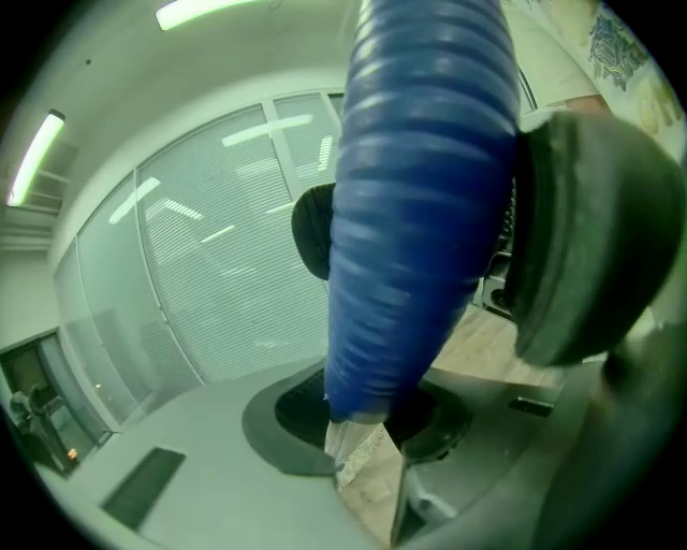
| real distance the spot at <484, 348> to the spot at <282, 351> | 1583 mm |
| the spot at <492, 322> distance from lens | 1236 mm |
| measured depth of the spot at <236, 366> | 964 mm |
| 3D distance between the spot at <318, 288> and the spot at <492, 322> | 1647 mm |
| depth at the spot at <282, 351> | 1043 mm |
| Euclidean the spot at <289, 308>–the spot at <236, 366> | 630 mm |
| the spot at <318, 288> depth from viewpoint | 1071 mm |
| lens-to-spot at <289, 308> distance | 1032 mm |
